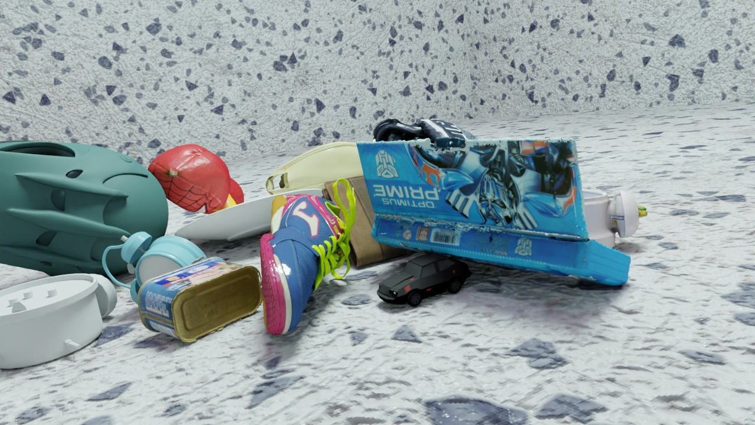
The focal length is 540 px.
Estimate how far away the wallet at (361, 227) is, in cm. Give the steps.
Edges: (349, 178), (383, 261)
Physical span across the line of sight ~ 11.1 cm
Span in pixels = sqrt((383 - 349)**2 + (261 - 178)**2) = 90 px
Depth = focal length * physical span / span in pixels = 540 * 11.1 / 90 = 66.6 cm
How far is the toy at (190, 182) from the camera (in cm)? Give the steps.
Edges: (174, 147), (216, 211)
Physical span across the line of sight ~ 12.3 cm
Span in pixels = sqrt((216 - 174)**2 + (211 - 147)**2) = 77 px
Depth = focal length * physical span / span in pixels = 540 * 12.3 / 77 = 86.3 cm
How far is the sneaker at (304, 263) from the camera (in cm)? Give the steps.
Edges: (288, 195), (288, 332)
Physical span across the line of sight ~ 13.3 cm
Span in pixels = 332 - 195 = 137 px
Depth = focal length * physical span / span in pixels = 540 * 13.3 / 137 = 52.4 cm
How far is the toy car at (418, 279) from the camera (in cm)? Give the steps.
Edges: (377, 294), (467, 264)
Physical span across the line of sight ~ 9.0 cm
Span in pixels = sqrt((467 - 377)**2 + (294 - 264)**2) = 95 px
Depth = focal length * physical span / span in pixels = 540 * 9.0 / 95 = 51.2 cm
